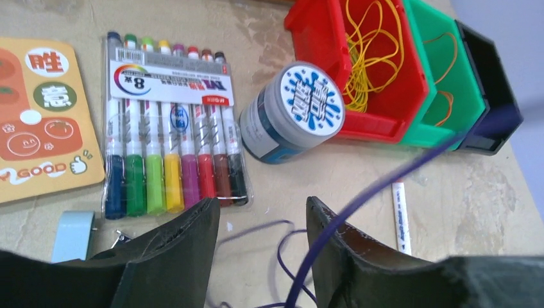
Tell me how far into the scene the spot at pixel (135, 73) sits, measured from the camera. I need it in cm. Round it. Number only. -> 20
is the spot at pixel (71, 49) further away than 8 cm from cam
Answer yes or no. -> Yes
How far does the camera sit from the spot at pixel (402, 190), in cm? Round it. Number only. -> 32
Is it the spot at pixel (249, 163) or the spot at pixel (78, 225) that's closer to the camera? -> spot at pixel (78, 225)
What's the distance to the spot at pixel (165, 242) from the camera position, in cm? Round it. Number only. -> 8
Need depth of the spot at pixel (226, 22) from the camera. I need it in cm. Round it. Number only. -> 28
